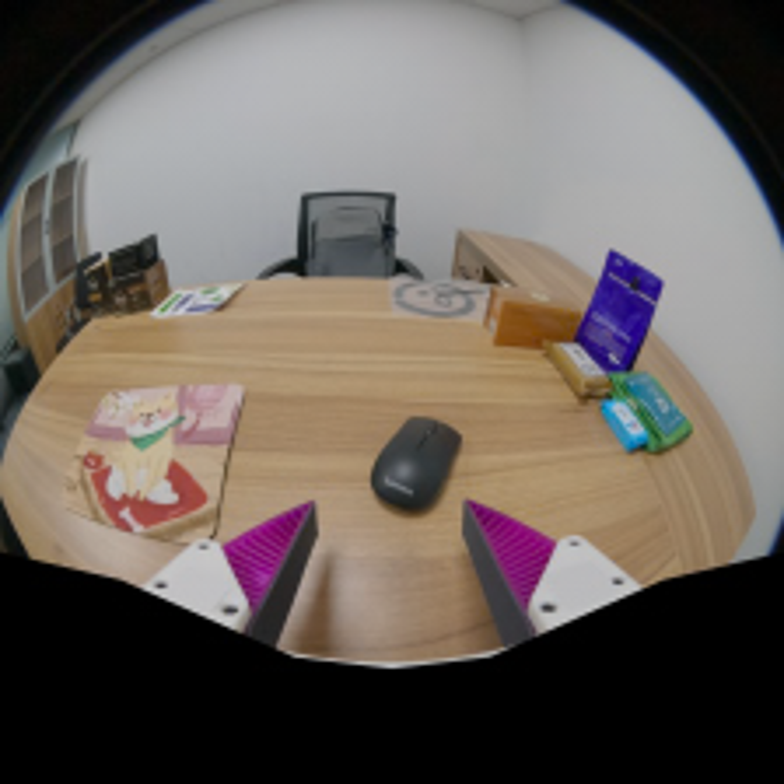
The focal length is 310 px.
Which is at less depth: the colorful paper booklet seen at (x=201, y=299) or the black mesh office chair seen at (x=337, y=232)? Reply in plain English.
Between the black mesh office chair seen at (x=337, y=232) and the colorful paper booklet seen at (x=201, y=299), the nearer to the camera turns out to be the colorful paper booklet.
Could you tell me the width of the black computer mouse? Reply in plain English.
The width across the black computer mouse works out to 6 centimetres.
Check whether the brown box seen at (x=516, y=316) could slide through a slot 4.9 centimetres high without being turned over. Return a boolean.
false
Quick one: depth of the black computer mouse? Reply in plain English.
Relative to the camera, the black computer mouse sits at a depth of 24 centimetres.
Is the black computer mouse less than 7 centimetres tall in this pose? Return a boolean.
true
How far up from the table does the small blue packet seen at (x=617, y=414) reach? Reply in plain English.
In this pose, the height of the small blue packet seen at (x=617, y=414) is 2 centimetres.
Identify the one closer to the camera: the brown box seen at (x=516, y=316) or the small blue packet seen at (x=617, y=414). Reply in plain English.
Of the brown box seen at (x=516, y=316) and the small blue packet seen at (x=617, y=414), the lower depth value goes to the small blue packet.
